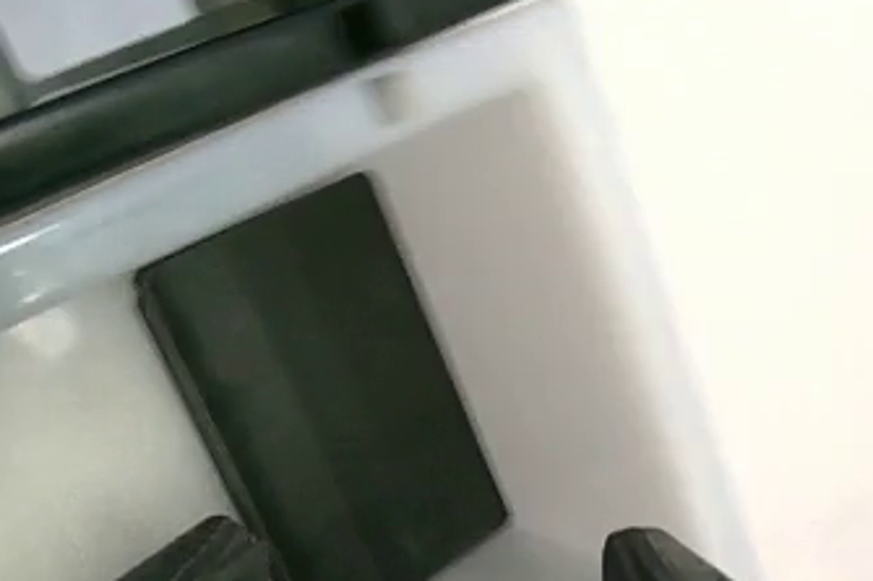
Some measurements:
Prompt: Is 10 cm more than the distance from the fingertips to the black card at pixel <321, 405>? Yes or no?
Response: Yes

